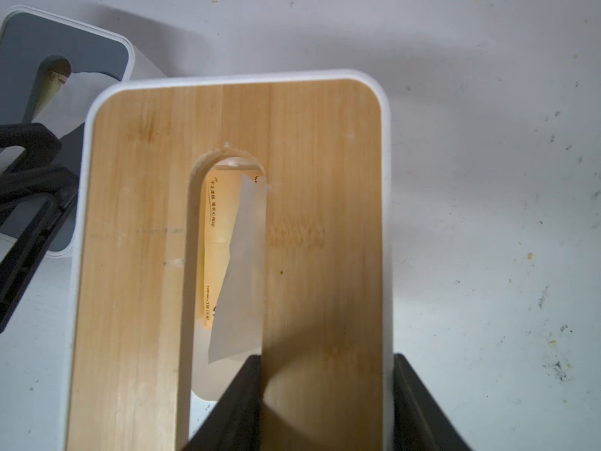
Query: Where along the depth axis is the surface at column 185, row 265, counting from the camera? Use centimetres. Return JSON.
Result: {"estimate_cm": 10}
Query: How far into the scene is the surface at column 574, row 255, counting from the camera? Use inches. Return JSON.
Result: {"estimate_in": 9}
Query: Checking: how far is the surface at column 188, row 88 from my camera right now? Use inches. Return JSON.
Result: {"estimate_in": 4}
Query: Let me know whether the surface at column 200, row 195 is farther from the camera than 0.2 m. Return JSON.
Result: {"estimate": false}
